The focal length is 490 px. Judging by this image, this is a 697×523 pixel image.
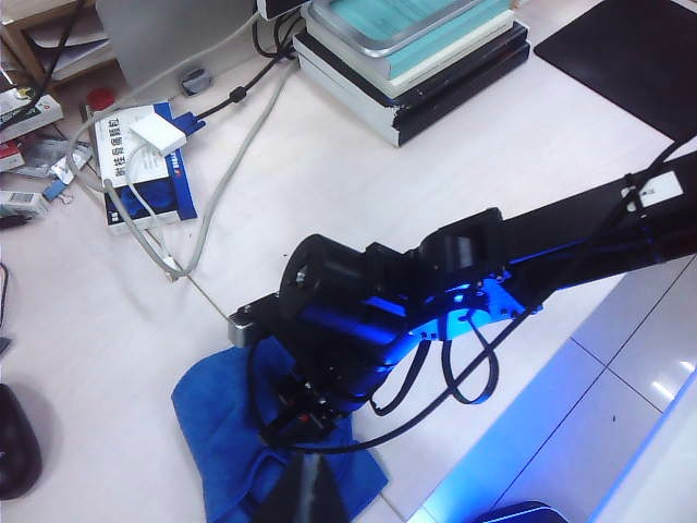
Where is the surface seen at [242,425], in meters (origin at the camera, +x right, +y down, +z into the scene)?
(-0.103, 0.145, 0.442)

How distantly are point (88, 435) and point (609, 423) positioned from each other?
48.09 inches

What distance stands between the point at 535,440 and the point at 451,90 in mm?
921

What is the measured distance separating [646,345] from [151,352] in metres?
1.340

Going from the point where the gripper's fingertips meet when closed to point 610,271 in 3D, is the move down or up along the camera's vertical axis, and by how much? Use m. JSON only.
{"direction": "up", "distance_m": 0.033}

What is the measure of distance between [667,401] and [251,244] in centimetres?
123.8

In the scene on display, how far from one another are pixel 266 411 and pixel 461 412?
0.194m

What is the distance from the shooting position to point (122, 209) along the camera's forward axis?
56.8cm

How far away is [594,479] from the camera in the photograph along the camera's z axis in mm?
1196

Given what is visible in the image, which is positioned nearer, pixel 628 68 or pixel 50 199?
pixel 50 199

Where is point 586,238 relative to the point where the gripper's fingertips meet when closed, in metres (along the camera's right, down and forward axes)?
(0.134, -0.051, 0.177)

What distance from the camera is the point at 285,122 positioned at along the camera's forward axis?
0.701 metres

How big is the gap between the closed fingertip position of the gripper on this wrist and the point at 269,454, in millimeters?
367

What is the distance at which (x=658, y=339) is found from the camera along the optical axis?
1.393m

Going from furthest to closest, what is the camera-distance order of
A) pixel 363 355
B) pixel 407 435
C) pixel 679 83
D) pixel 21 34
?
1. pixel 679 83
2. pixel 21 34
3. pixel 407 435
4. pixel 363 355

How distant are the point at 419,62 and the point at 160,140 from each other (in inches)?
13.84

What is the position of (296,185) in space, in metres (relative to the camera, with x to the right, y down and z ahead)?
(-0.080, -0.100, 0.643)

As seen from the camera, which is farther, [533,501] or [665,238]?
[533,501]

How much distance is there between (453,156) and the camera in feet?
2.232

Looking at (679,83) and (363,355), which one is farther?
(679,83)

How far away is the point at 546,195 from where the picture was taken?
0.650m

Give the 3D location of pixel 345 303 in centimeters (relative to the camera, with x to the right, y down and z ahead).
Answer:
(-0.8, 2.6, 31.8)

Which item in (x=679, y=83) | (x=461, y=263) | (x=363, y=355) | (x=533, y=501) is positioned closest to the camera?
(x=461, y=263)

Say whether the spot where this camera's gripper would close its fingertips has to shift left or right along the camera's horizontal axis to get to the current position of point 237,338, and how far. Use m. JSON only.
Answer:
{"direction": "left", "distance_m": 0.092}

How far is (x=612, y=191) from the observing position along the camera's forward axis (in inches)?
10.82

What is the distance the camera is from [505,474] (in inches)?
46.87

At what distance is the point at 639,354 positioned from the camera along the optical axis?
4.485 ft
